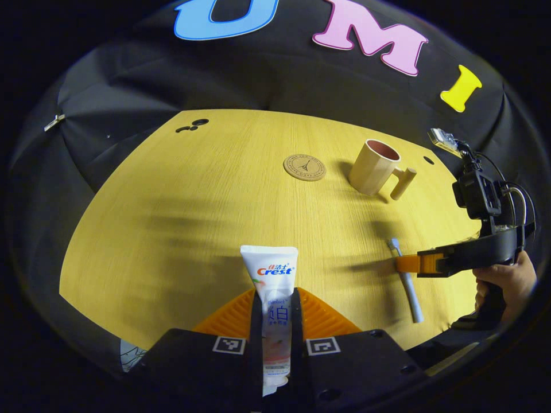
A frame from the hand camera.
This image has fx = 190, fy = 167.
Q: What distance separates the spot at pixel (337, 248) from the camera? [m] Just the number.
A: 0.257
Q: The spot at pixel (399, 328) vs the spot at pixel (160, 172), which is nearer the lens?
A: spot at pixel (399, 328)
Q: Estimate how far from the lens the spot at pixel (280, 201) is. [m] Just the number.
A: 0.307
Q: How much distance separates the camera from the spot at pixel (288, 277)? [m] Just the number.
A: 0.116
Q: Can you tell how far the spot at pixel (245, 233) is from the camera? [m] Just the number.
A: 0.258
